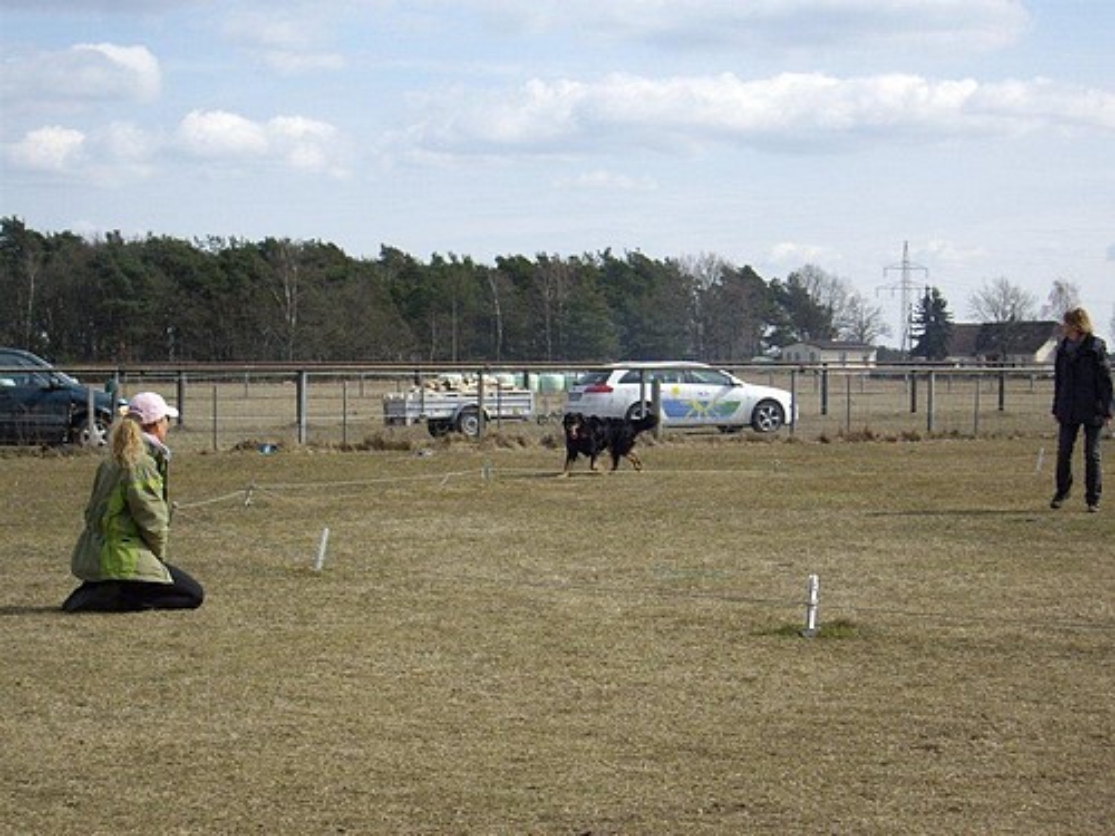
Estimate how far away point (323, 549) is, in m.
13.156
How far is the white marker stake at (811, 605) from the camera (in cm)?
1018.8
